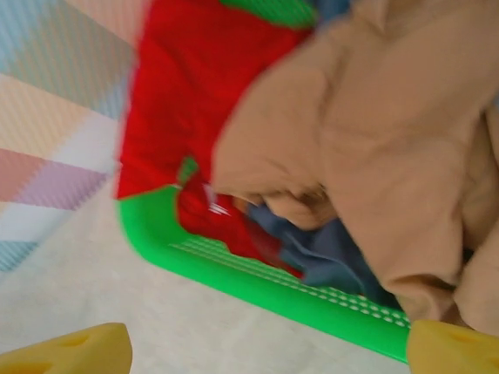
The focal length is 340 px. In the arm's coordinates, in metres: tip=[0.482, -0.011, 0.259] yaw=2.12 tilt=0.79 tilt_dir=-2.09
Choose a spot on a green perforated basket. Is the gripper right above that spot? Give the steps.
Green perforated basket: pixel (348, 317)
Where the gripper would land: (365, 308)
Offset right in the image ≈ -0.009 m
Offset up in the image ≈ -0.005 m
Image right, in the arm's axes = (cos(yaw), sin(yaw)) = (cos(2.12), sin(2.12)) = (-0.522, 0.853)
Image up, in the arm's axes = (-sin(yaw), cos(yaw)) = (-0.853, -0.522)
Move = offset right × image right + offset up × image up = -0.009 × (-0.522, 0.853) + (-0.005) × (-0.853, -0.522) = (0.009, -0.005) m
Target = tip + move = (0.482, -0.011) + (0.009, -0.005) = (0.491, -0.016) m
Distance to move = √(0.009² + (-0.005)²) = 0.010 m
Lined up (within 0.02 m)? 0.010 < 0.02, so yes
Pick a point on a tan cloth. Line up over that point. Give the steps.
Tan cloth: pixel (366, 118)
Where the gripper would land: (365, 308)
Offset right in the image ≈ 0.016 m
Offset up in the image ≈ 0.108 m
Image right, in the arm's axes = (cos(yaw), sin(yaw)) = (cos(2.12), sin(2.12)) = (-0.522, 0.853)
Image up, in the arm's axes = (-sin(yaw), cos(yaw)) = (-0.853, -0.522)
Move = offset right × image right + offset up × image up = 0.016 × (-0.522, 0.853) + 0.108 × (-0.853, -0.522) = (-0.100, -0.043) m
Target = tip + move = (0.482, -0.011) + (-0.100, -0.043) = (0.382, -0.054) m
Distance to move = √((-0.100)² + (-0.043)²) = 0.109 m
Lined up before moving (within 0.02 m)? 0.109 ≥ 0.02, so no
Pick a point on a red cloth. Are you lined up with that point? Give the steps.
Red cloth: pixel (203, 48)
Where the gripper would land: (365, 308)
Offset right in the image ≈ -0.121 m
Offset up in the image ≈ 0.222 m
Image right, in the arm's axes = (cos(yaw), sin(yaw)) = (cos(2.12), sin(2.12)) = (-0.522, 0.853)
Image up, in the arm's axes = (-sin(yaw), cos(yaw)) = (-0.853, -0.522)
Move = offset right × image right + offset up × image up = -0.121 × (-0.522, 0.853) + 0.222 × (-0.853, -0.522) = (-0.126, -0.219) m
Target = tip + move = (0.482, -0.011) + (-0.126, -0.219) = (0.356, -0.230) m
Distance to move = √((-0.126)² + (-0.219)²) = 0.253 m
Lined up (within 0.02 m)? 0.253 ≥ 0.02, so no
